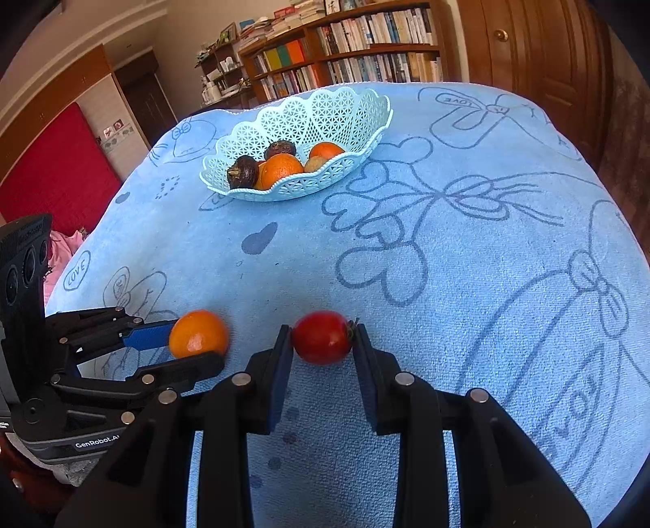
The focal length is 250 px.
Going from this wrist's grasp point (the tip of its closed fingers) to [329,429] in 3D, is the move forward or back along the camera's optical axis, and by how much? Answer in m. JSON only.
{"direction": "back", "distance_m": 0.024}

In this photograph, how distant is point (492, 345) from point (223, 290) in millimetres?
189

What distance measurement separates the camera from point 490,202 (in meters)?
0.169

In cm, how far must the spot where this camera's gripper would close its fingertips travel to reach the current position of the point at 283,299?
4.9

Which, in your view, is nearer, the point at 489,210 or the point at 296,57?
the point at 489,210

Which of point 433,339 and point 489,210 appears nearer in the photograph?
point 433,339

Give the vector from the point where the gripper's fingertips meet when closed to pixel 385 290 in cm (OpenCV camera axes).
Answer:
(3.7, -2.3, 2.0)

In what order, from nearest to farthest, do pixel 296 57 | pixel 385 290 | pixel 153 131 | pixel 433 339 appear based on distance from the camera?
1. pixel 433 339
2. pixel 385 290
3. pixel 296 57
4. pixel 153 131

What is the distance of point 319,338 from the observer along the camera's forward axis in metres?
0.109

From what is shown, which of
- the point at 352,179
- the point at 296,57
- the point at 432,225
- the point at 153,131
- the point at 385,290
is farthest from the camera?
the point at 153,131

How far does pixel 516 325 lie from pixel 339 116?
305 millimetres

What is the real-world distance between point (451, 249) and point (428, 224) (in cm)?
2.8

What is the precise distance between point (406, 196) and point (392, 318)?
0.111m

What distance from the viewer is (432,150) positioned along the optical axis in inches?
9.12

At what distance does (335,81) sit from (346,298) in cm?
165.9

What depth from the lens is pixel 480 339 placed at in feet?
0.368

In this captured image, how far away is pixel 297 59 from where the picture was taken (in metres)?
1.301

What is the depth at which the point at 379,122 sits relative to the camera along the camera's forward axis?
229 millimetres

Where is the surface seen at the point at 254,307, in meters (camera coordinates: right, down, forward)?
(-0.048, 0.027, 0.168)

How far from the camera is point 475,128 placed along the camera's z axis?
240mm

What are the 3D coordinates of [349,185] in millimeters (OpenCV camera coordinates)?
(26, -79, 229)

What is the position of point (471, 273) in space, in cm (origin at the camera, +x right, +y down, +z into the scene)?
(9.4, 0.4, 13.7)

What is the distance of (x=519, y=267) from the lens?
5.04 inches

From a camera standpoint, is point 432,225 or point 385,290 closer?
point 385,290

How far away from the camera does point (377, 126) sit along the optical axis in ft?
0.757

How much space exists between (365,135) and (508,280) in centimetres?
21.5

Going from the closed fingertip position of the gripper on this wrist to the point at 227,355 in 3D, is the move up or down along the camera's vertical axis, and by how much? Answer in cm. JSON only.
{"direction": "down", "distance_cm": 2.1}
